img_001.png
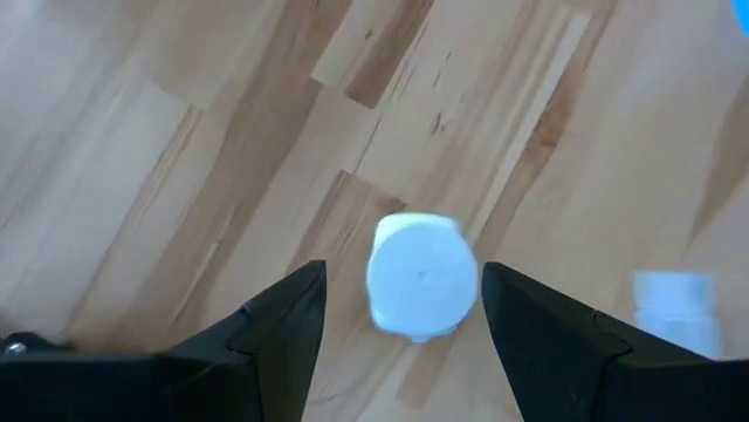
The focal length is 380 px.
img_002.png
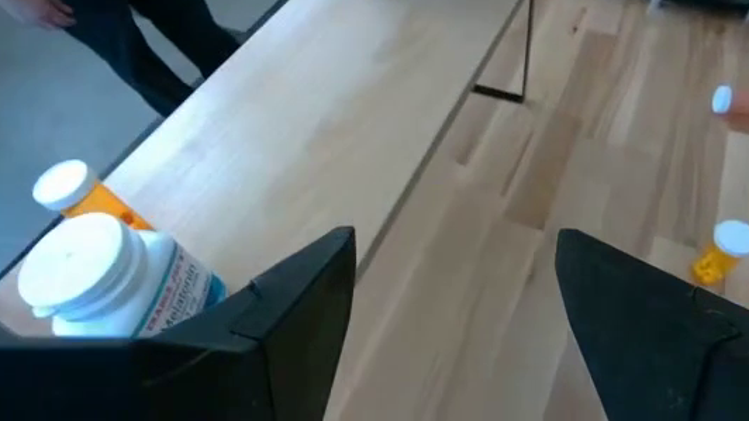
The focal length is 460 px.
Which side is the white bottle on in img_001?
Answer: Right
